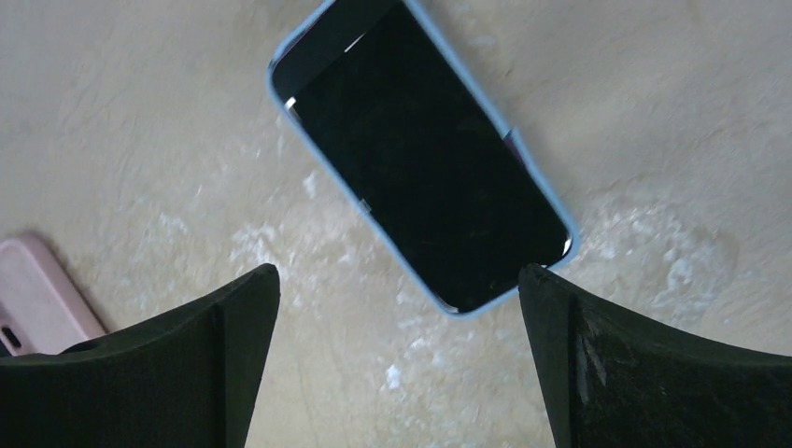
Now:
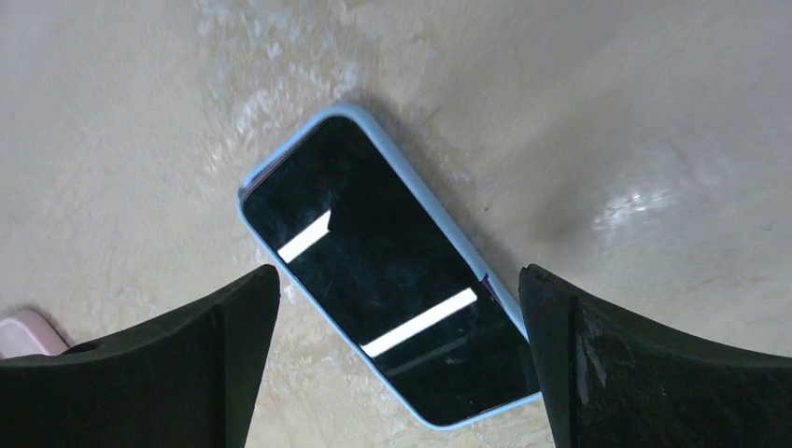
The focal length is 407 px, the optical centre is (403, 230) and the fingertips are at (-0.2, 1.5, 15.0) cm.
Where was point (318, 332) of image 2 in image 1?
[336, 227]
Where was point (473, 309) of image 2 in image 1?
[497, 171]
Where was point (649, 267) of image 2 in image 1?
[662, 121]
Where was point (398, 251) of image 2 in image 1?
[423, 115]
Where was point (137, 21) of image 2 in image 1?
out of view
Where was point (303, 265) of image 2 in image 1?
[330, 138]
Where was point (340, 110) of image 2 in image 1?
out of view
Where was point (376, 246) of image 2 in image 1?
[403, 112]
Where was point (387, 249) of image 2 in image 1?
[413, 114]
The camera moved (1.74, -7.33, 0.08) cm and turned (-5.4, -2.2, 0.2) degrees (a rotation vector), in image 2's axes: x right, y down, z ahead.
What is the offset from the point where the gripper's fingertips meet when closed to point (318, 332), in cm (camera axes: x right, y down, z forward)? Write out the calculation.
In image 1: (336, 227)
Lens distortion: small
Corrected for the turn = (336, 227) rotated by (5.4, 2.2, -0.2) degrees = (352, 189)
Parallax in y = 189 − 332 = -143 px
Pixels from centre = 189 − 230 = -41 px
Depth = (focal length × move down − pixels from centre × move ahead) / parallax = (407 × (-7.33) − (-41) × 0.08) / (-143) = (-2983.31 − (-3.28)) / (-143) = -2980.03 / (-143) = 20.8 cm
Right of the camera = (x − centre x) × depth / focal length = (318 − 403) × 20.8 / 407 = -4.3 cm
Down from the camera = (y − centre y) × depth / focal length = (332 − 230) × 20.8 / 407 = 5.2 cm
From the fingertips = (right, down, depth) − fingertips = (-4.3, 5.2, 20.8) − (-0.2, 1.5, 15.0) = (-4.1, 3.7, 5.8) cm
Between the fingers? no
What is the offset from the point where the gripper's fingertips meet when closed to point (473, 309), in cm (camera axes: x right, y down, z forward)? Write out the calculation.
In image 1: (497, 171)
Lens distortion: small
Corrected for the turn = (497, 171) rotated by (5.4, 2.2, -0.2) degrees = (515, 130)
Parallax in y = 130 − 309 = -179 px
Pixels from centre = 130 − 230 = -100 px
Depth = (focal length × move down − pixels from centre × move ahead) / parallax = (407 × (-7.33) − (-100) × 0.08) / (-179) = (-2983.31 − (-8)) / (-179) = -2975.31 / (-179) = 16.6 cm
Right of the camera = (x − centre x) × depth / focal length = (473 − 403) × 16.6 / 407 = 2.9 cm
Down from the camera = (y − centre y) × depth / focal length = (309 − 230) × 16.6 / 407 = 3.2 cm
From the fingertips = (right, down, depth) − fingertips = (2.9, 3.2, 16.6) − (-0.2, 1.5, 15.0) = (3.1, 1.7, 1.6) cm
Between the fingers? no
